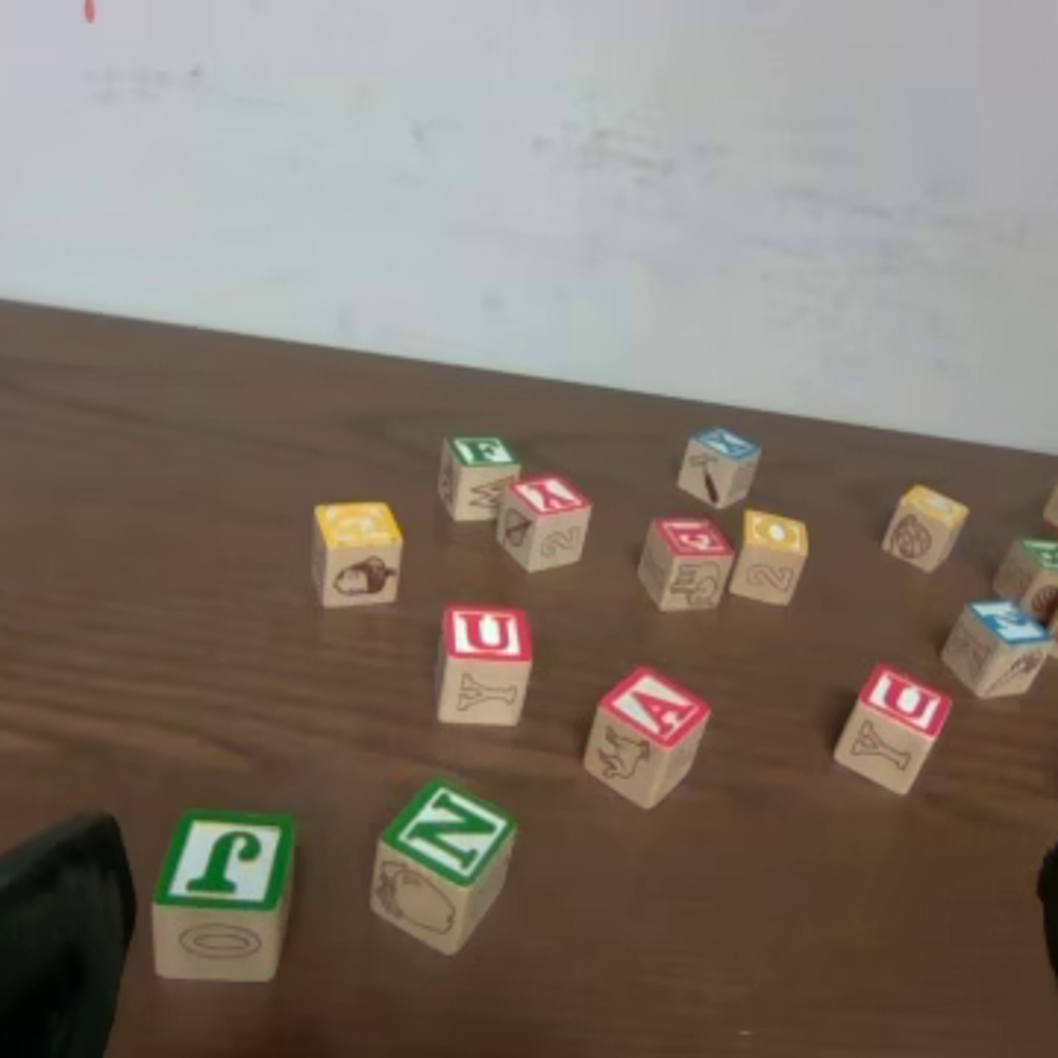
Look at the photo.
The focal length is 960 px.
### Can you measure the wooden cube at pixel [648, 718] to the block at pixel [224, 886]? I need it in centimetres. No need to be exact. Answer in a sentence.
The actual distance between the wooden cube at pixel [648, 718] and the block at pixel [224, 886] is close to 14 centimetres.

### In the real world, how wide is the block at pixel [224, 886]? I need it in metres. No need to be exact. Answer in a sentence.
The width of the block at pixel [224, 886] is 0.03 metres.

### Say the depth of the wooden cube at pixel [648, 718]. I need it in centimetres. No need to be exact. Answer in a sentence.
From where the picture was taken, the wooden cube at pixel [648, 718] is about 32 centimetres away.

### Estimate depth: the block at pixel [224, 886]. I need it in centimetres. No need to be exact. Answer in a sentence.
From the lens, the block at pixel [224, 886] is about 24 centimetres away.

